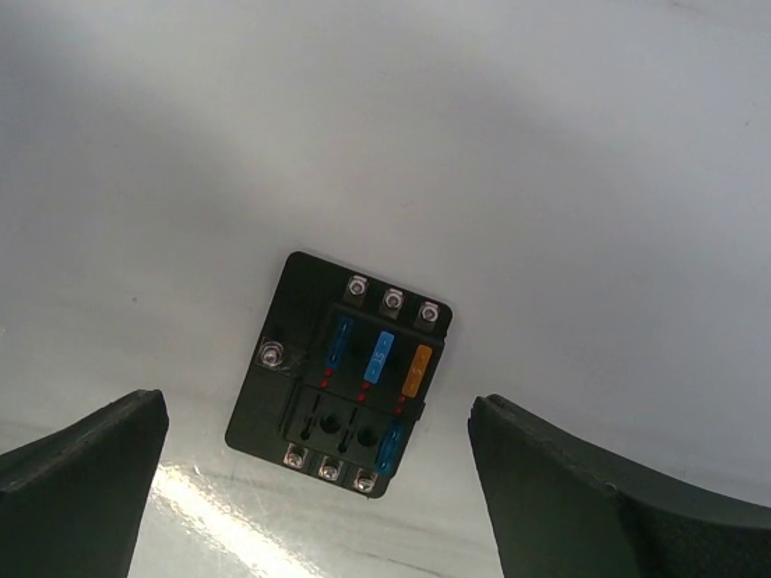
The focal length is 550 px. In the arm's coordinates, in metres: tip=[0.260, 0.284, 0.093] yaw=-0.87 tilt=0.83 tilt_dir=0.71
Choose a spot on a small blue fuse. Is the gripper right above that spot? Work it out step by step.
Small blue fuse: pixel (382, 352)
Going straight down, the gripper lands at: (317, 379)
Offset right in the image ≈ 0.024 m
Offset up in the image ≈ 0.010 m
Image right, in the arm's axes = (cos(yaw), sin(yaw)) = (cos(-0.87), sin(-0.87)) = (0.645, -0.764)
Image up, in the arm's axes = (-sin(yaw), cos(yaw)) = (0.764, 0.645)
Move = offset right · image right + offset up · image up = 0.024 · (0.645, -0.764) + 0.010 · (0.764, 0.645) = (0.023, -0.012) m
Goal = tip + move = (0.260, 0.284) + (0.023, -0.012) = (0.283, 0.272) m
Distance to move = √(0.023² + (-0.012)²) = 0.026 m
Lined up (within 0.02 m)? 0.026 ≥ 0.02, so no
